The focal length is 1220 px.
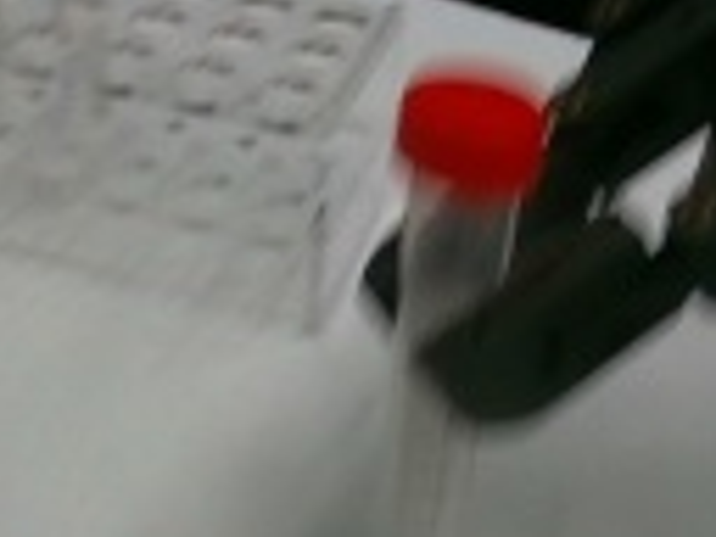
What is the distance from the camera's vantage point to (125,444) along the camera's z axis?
325 millimetres

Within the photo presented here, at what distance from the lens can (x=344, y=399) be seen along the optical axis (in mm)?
346

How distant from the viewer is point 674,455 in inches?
13.27

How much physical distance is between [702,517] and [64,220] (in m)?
0.206

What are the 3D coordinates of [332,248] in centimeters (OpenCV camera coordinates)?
(-0.7, -0.5, 37.9)

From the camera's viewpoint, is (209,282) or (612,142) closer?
(612,142)

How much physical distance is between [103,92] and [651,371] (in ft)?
0.587

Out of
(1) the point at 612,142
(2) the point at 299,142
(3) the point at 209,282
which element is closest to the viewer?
(1) the point at 612,142

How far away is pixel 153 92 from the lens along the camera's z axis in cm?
34.1

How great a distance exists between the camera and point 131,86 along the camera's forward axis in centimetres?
34.5

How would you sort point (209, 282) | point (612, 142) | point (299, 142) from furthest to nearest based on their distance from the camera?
point (209, 282) → point (299, 142) → point (612, 142)

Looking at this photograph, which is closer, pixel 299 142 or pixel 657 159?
pixel 657 159

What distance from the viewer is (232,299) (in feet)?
1.229

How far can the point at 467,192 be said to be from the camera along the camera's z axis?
0.175m

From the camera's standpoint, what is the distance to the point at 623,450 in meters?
0.337

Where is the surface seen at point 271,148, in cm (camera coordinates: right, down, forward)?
(-2.3, -3.1, 33.2)

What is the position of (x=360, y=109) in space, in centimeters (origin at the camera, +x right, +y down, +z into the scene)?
(0.2, -5.1, 40.4)

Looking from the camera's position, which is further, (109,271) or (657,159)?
(109,271)

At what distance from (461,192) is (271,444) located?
16.9 cm

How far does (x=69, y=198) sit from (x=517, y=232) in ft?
0.647

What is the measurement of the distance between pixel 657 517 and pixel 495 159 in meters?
0.176

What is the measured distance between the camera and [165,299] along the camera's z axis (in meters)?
0.376
